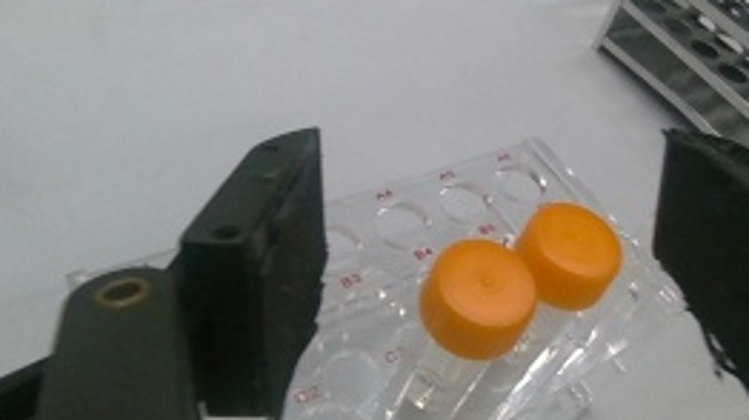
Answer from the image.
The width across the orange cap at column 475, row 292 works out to 2.0 centimetres.
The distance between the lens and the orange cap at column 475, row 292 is 11.3 centimetres.
